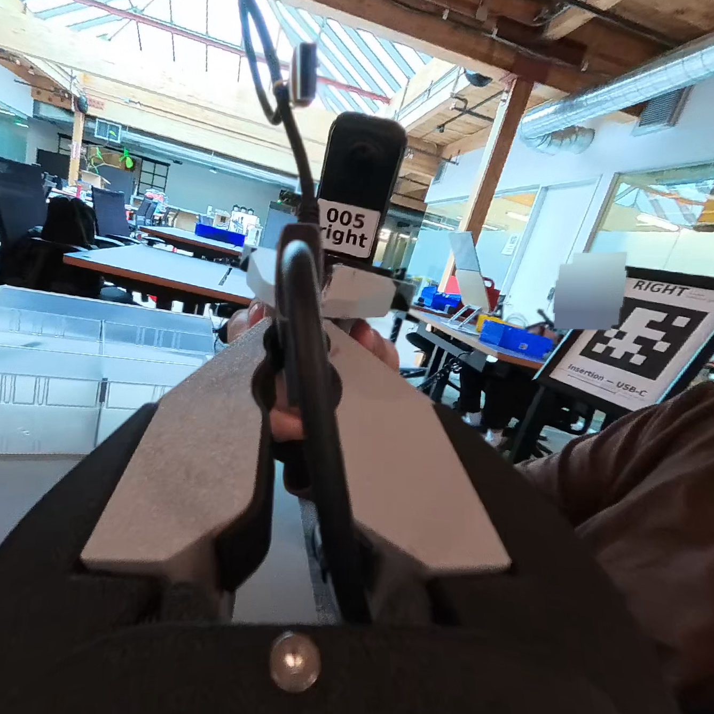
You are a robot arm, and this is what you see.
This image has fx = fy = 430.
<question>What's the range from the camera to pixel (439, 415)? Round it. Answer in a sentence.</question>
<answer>The camera is separated from pixel (439, 415) by 9 cm.</answer>
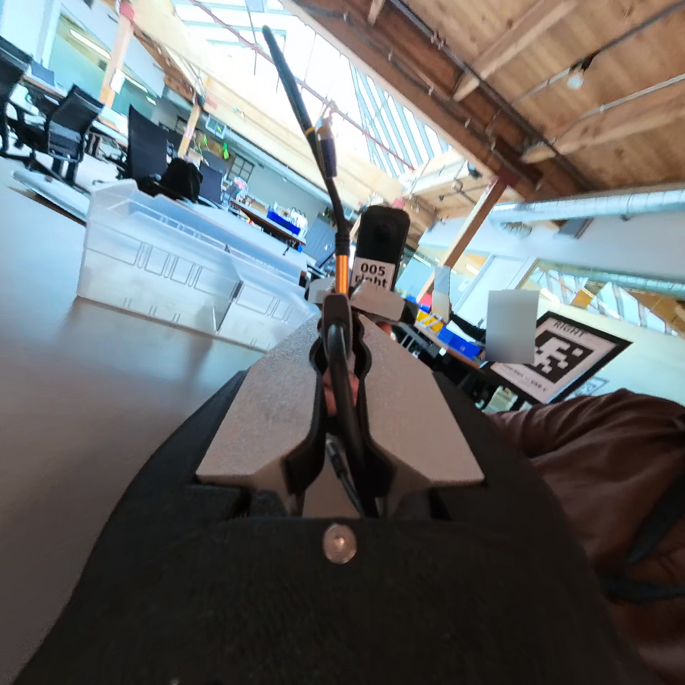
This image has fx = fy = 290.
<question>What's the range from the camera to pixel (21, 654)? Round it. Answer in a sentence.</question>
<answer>The camera is separated from pixel (21, 654) by 10 cm.</answer>
